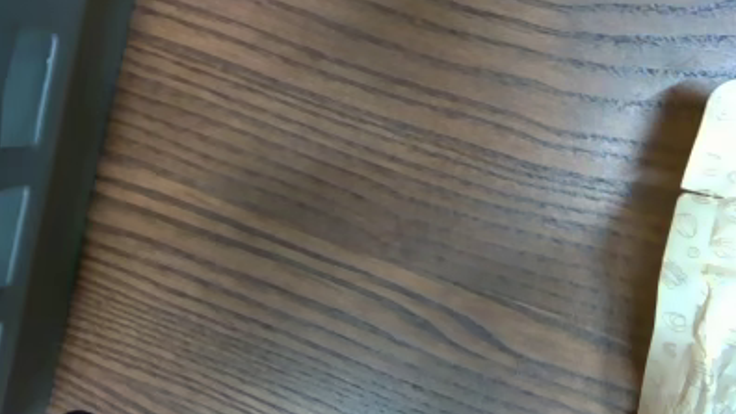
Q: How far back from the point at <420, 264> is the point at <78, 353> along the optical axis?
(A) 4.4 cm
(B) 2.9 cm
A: (B)
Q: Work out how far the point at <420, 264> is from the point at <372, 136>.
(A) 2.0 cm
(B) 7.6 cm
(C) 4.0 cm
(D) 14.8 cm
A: (C)
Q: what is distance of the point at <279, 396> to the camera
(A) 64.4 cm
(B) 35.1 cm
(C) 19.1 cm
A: (C)
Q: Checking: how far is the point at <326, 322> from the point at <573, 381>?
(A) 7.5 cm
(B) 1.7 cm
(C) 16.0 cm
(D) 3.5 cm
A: (A)
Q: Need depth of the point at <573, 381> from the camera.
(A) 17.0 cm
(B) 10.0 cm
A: (A)
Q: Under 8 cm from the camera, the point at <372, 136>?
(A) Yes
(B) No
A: (B)
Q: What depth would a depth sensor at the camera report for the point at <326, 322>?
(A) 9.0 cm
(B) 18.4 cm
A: (B)
